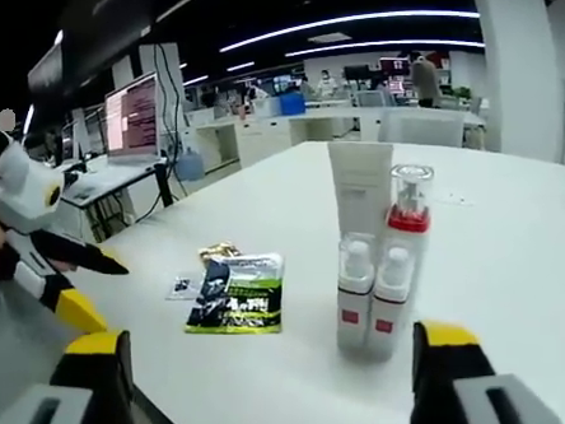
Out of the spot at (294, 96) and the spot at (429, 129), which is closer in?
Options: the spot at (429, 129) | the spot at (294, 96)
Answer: the spot at (429, 129)
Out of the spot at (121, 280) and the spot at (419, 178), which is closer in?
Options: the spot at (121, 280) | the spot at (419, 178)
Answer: the spot at (419, 178)
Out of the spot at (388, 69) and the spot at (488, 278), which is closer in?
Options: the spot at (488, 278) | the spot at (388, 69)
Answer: the spot at (488, 278)
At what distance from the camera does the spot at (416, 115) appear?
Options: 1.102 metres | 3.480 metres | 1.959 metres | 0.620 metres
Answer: 1.102 metres
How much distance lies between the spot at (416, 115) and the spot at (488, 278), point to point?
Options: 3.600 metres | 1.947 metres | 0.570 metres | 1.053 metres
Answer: 1.053 metres
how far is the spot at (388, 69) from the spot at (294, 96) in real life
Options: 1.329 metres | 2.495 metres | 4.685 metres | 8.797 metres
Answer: 2.495 metres
